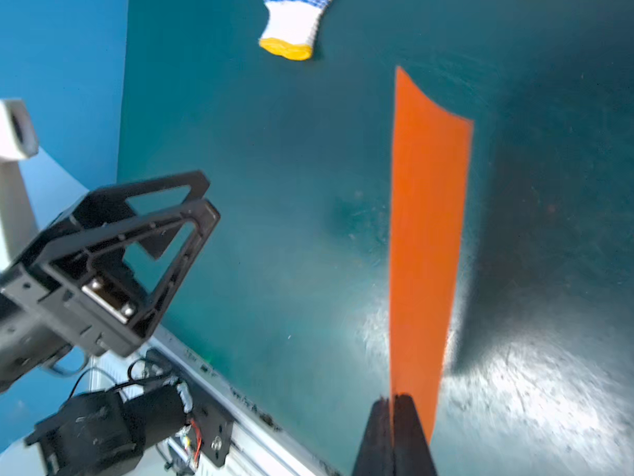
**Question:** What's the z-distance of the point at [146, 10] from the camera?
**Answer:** Roughly 57.9 cm

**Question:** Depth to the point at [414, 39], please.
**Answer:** Roughly 28.0 cm

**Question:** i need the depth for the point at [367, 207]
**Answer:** Roughly 32.4 cm

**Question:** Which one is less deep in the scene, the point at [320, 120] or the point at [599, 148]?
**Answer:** The point at [599, 148]

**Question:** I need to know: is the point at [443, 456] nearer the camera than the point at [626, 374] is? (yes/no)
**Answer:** No

